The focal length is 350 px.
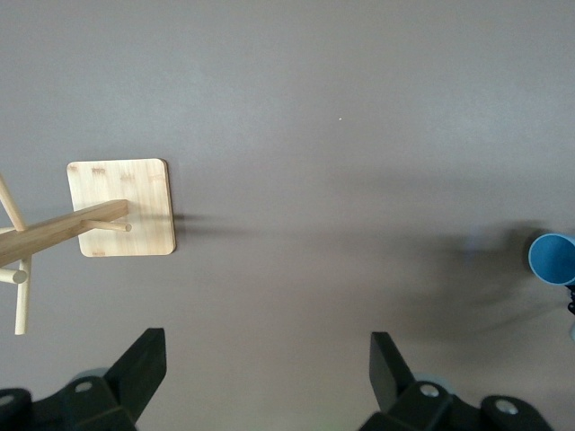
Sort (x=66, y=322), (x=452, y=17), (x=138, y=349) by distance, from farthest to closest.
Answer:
(x=66, y=322)
(x=452, y=17)
(x=138, y=349)

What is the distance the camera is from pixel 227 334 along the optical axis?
0.630m

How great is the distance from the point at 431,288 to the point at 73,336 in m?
0.656

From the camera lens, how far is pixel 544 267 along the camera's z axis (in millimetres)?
555

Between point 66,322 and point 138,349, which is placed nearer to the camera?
point 138,349

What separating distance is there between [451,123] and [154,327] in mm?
614

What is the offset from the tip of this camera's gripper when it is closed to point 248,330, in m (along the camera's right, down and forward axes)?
(-0.065, 0.139, 0.463)

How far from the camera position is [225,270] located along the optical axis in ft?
1.982

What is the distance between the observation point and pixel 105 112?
0.551m

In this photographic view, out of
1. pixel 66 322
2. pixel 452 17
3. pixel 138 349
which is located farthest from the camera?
pixel 66 322

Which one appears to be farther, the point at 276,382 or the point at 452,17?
the point at 276,382

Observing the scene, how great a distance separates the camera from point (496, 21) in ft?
1.679

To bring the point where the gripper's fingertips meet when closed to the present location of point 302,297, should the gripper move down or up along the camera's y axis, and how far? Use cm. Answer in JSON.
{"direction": "down", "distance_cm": 7.5}

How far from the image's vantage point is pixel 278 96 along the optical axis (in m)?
0.541

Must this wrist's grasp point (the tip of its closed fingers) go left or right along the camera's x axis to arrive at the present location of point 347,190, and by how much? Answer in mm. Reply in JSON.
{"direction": "right", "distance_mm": 103}

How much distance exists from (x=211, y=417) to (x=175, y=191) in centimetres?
44.1

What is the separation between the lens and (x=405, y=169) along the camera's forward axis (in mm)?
560

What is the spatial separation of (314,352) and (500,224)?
0.391 meters

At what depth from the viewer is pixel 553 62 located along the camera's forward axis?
522 millimetres

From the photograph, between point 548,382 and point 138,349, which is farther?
point 548,382

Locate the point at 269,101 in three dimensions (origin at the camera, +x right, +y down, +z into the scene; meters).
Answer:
(-0.033, -0.183, 0.543)

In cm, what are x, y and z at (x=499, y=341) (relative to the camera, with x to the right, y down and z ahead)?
(37.7, 22.1, 62.2)

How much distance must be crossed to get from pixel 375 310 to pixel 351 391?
172mm

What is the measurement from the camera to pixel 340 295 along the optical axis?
2.000ft

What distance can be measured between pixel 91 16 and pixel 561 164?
768 mm

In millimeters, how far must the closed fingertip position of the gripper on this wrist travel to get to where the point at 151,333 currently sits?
54

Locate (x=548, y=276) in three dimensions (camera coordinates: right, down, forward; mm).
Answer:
(409, 90, 546)
